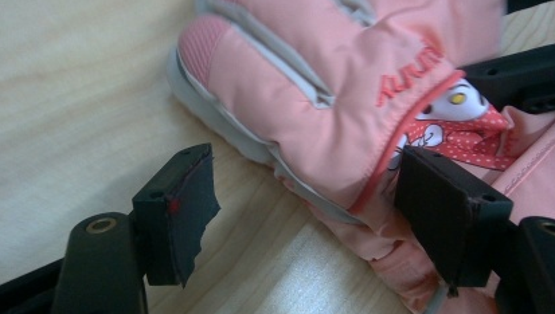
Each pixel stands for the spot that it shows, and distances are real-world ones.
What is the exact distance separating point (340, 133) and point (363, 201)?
0.070 ft

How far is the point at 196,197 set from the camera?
3.23 inches

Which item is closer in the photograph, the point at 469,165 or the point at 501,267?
the point at 501,267

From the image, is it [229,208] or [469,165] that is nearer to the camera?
[469,165]

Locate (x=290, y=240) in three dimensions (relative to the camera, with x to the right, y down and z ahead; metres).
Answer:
(0.006, 0.037, 0.128)

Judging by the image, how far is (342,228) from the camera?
0.108m

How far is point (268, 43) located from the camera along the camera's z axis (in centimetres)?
9.3

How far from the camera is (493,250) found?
0.064 meters

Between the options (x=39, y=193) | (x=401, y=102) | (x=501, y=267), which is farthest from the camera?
(x=39, y=193)

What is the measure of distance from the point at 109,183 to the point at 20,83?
0.055 meters

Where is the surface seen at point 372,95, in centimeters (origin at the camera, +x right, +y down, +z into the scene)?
(2.8, -1.8, 8.5)

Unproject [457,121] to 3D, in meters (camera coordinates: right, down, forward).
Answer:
(0.053, -0.010, 0.085)

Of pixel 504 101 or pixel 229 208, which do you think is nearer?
pixel 504 101

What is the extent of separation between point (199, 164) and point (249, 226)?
0.052 meters

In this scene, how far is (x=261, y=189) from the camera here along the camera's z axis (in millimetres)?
132

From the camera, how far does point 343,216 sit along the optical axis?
0.328 feet

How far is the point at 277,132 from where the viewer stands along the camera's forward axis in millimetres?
89

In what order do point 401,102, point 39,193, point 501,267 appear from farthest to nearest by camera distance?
point 39,193
point 401,102
point 501,267

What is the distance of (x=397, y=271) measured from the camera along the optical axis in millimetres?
103

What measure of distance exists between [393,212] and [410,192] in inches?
0.48

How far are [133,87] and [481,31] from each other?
0.139m

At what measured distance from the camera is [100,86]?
0.416 feet

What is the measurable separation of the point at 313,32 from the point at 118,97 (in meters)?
0.093
